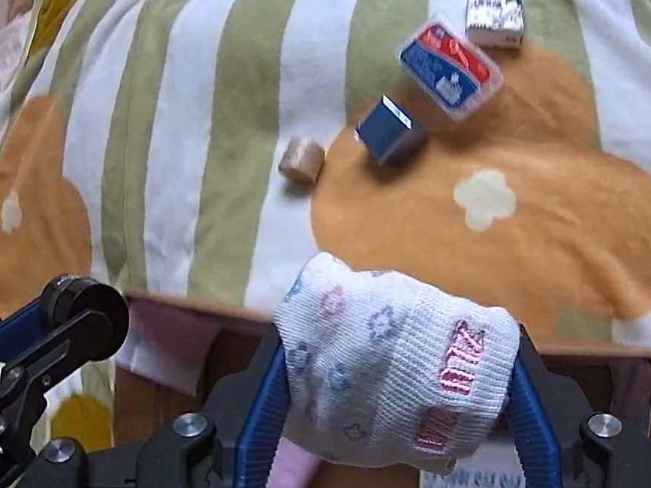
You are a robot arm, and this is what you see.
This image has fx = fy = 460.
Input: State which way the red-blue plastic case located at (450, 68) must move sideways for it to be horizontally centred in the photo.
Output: Left.
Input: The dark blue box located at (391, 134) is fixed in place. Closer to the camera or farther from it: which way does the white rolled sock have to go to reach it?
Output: Farther.
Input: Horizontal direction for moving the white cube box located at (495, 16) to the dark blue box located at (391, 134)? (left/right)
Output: Left.
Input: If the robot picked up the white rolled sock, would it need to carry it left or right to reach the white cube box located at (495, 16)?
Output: Right.
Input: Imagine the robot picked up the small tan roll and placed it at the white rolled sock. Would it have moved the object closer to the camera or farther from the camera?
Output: Closer.
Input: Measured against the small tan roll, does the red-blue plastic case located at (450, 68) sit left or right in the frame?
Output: Right.
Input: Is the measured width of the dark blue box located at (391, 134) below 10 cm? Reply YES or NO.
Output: YES.
